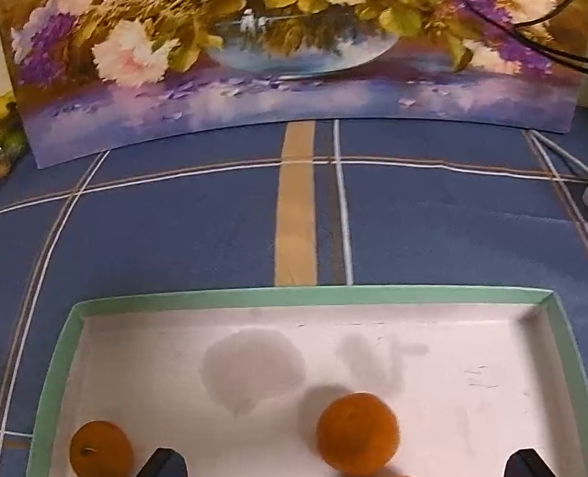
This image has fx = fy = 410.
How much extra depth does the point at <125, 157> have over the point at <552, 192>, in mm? 82 mm.
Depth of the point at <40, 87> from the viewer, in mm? 351 mm.
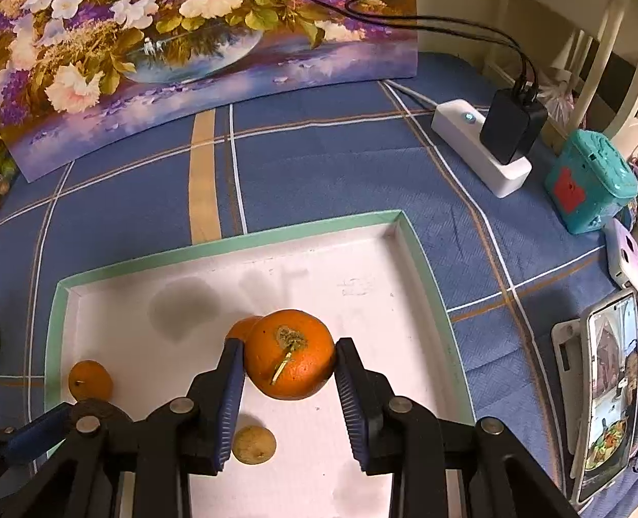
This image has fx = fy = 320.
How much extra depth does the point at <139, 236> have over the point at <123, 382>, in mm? 57 mm.
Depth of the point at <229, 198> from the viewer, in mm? 257 mm.
